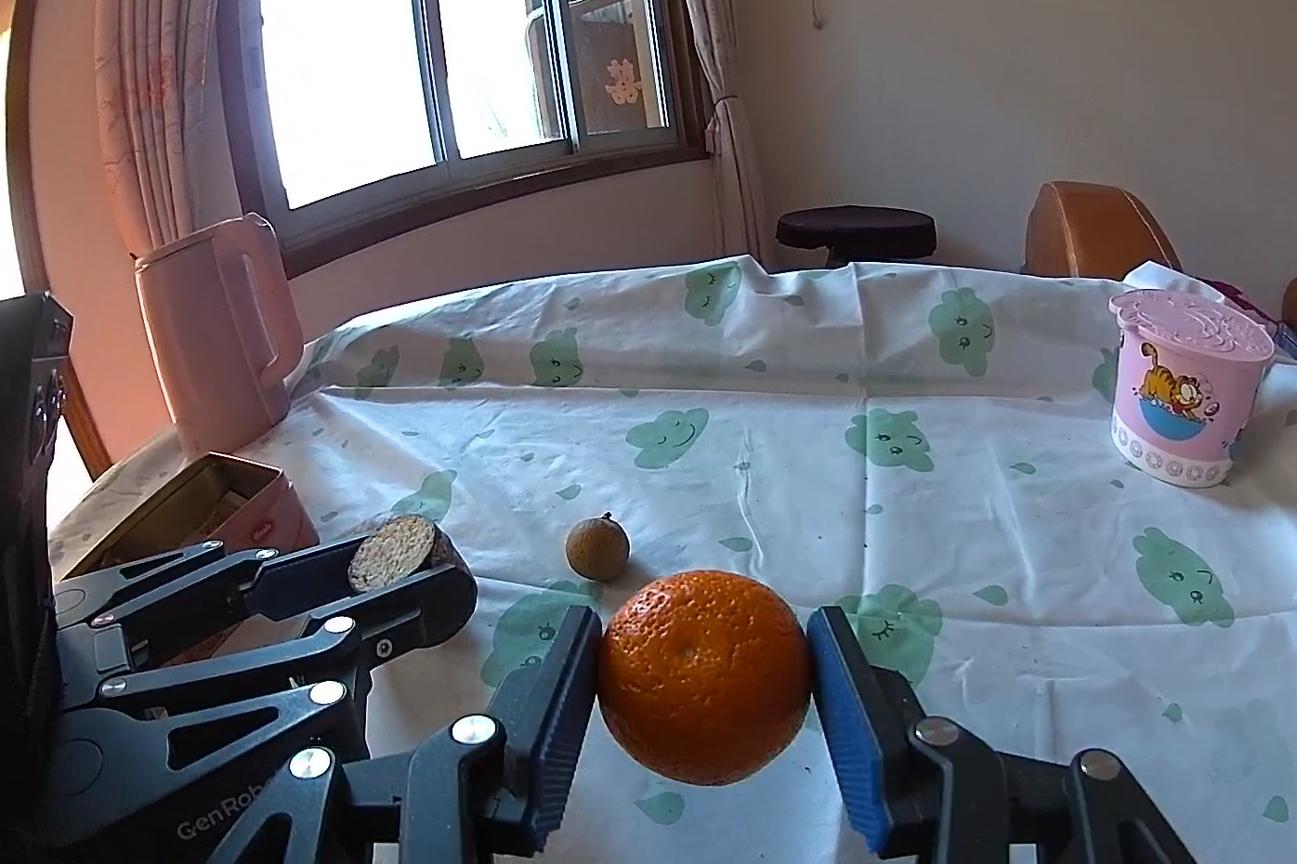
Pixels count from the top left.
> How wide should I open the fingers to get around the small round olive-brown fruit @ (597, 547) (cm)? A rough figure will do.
3
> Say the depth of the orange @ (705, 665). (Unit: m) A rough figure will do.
0.10
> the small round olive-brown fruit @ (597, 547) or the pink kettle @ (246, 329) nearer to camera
small round olive-brown fruit
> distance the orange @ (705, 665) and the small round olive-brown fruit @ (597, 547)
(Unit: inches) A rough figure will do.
5
